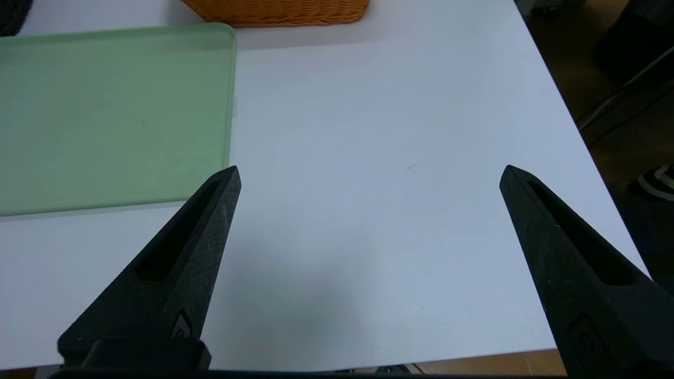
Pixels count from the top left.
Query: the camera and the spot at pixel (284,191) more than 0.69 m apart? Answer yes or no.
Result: no
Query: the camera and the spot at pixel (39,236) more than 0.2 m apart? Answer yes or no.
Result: yes
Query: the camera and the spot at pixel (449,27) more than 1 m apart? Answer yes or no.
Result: no
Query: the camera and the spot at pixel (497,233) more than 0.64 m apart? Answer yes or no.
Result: no
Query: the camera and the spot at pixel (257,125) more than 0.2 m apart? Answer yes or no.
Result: yes
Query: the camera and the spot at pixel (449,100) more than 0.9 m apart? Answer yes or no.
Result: no
